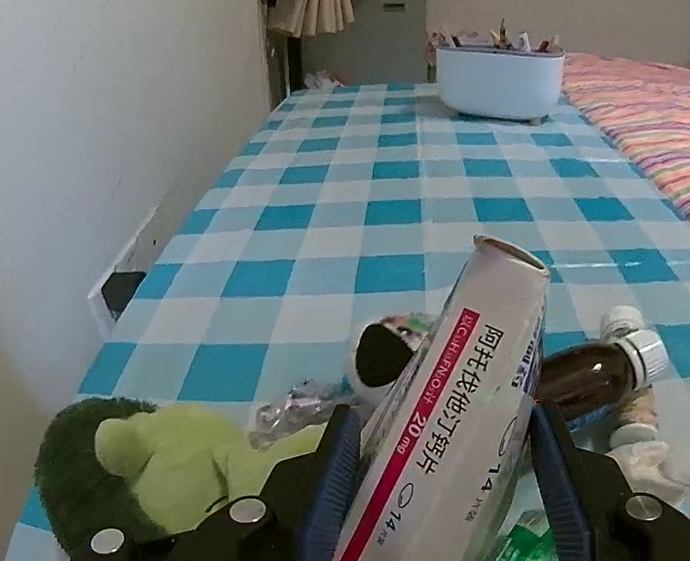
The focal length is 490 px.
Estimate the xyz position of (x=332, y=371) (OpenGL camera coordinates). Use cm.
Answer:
(-0.9, -6.0, -31.8)

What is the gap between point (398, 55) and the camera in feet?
6.39

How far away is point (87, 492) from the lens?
15.8cm

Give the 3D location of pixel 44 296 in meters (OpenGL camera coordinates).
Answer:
(-0.392, -0.016, -0.538)

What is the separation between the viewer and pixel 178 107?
0.93 m

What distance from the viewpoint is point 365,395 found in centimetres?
22.9

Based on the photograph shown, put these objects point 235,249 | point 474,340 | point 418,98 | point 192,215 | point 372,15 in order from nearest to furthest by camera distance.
point 474,340 → point 235,249 → point 192,215 → point 418,98 → point 372,15

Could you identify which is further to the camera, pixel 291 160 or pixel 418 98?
pixel 418 98

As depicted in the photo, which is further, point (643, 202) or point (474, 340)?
point (643, 202)

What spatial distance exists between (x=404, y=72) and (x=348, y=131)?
143.0 cm

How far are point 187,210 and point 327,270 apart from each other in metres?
0.67

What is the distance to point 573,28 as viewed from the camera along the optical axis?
2237 millimetres

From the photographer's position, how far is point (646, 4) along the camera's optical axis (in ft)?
6.76

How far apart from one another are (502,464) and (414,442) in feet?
0.06

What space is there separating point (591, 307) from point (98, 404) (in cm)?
33.2

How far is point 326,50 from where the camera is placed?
1.97 m

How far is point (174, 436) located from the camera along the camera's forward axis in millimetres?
170

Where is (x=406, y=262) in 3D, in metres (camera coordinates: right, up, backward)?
(0.053, 0.015, -0.413)

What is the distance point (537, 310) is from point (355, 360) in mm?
145

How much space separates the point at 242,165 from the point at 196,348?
1.230 feet

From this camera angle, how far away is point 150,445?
0.535ft

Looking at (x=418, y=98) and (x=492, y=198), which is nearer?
(x=492, y=198)

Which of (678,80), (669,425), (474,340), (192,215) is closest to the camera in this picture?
(474,340)
